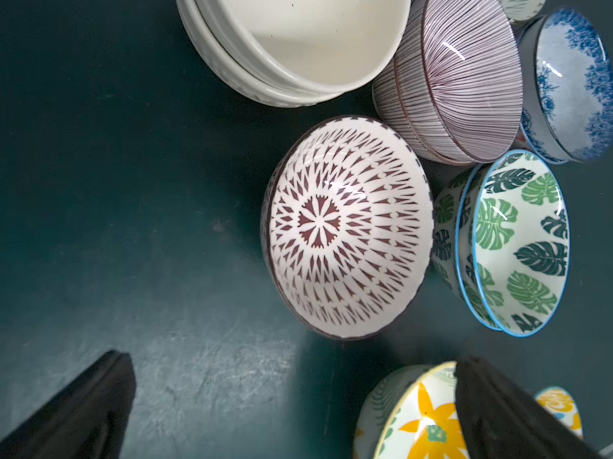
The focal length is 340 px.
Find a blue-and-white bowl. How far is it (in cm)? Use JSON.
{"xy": [566, 68], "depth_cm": 29.0}
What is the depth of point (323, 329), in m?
0.173
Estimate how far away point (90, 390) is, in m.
0.080
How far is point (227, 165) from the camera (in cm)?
20.6
